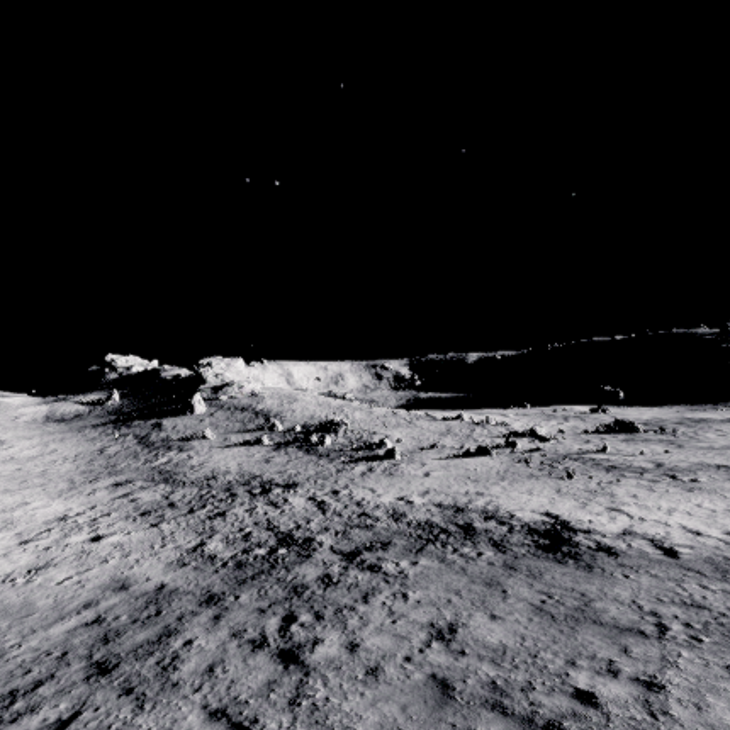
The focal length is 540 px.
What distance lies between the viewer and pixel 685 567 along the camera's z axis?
14.4m

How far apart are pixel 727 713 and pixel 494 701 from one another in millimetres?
2750

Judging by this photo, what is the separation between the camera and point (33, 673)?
31.4ft

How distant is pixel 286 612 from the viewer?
12.6 meters

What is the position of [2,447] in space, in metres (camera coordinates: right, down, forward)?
(-43.37, 10.16, 59.25)

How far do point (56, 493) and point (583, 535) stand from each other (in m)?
33.5

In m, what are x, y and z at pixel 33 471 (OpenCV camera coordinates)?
(-31.25, 10.24, 46.83)

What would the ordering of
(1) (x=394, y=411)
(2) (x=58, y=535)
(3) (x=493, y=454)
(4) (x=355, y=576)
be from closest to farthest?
(4) (x=355, y=576) < (2) (x=58, y=535) < (3) (x=493, y=454) < (1) (x=394, y=411)

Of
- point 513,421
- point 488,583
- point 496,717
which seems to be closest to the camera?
point 496,717

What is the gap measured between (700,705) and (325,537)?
1552 centimetres

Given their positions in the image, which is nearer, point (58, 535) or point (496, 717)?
point (496, 717)

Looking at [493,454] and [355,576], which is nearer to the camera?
[355,576]

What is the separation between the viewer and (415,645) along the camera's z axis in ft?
32.6

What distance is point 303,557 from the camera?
60.8 feet

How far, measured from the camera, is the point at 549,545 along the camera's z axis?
58.4 ft

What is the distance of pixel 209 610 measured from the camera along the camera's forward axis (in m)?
13.1

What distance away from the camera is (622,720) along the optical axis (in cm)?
700

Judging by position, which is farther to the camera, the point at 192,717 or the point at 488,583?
the point at 488,583

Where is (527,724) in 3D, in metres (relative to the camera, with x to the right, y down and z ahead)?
(2.05, 4.67, 7.00)

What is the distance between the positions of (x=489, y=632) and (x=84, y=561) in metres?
15.8

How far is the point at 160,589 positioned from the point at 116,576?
9.47 feet

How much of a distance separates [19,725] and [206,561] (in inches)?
451

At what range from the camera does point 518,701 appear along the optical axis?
24.9 feet
